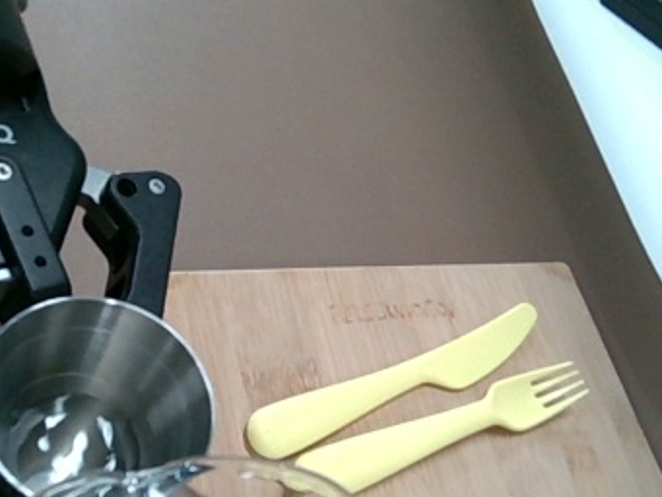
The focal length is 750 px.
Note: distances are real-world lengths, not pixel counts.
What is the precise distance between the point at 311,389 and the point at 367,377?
27 mm

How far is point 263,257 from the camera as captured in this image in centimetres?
37.6

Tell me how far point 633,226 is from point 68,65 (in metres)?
0.358

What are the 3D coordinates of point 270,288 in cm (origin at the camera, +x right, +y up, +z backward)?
(-2.8, -1.9, -34.6)

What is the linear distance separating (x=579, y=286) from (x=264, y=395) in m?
0.220

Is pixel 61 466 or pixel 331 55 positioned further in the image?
pixel 331 55

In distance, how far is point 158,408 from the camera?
0.179 meters

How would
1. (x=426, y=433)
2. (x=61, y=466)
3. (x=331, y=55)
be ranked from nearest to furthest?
(x=61, y=466), (x=426, y=433), (x=331, y=55)

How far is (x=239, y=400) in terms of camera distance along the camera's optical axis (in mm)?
308

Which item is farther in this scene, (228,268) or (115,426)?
(228,268)

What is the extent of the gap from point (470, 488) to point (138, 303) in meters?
0.191

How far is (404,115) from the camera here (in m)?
0.475

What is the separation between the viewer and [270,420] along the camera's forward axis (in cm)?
30.2

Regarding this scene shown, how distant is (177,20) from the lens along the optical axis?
0.447m

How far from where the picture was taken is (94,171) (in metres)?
0.224

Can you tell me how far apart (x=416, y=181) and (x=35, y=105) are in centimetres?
27.2

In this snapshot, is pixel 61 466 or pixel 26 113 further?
pixel 26 113

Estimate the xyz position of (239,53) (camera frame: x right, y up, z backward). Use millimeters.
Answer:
(-55, 115, -452)

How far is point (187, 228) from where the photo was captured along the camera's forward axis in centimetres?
36.9

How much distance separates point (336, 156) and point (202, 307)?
0.145 meters

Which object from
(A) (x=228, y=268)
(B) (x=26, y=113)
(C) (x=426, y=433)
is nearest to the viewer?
(B) (x=26, y=113)

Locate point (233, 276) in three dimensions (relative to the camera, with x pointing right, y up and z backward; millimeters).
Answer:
(-45, -13, -341)

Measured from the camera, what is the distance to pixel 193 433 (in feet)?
0.560
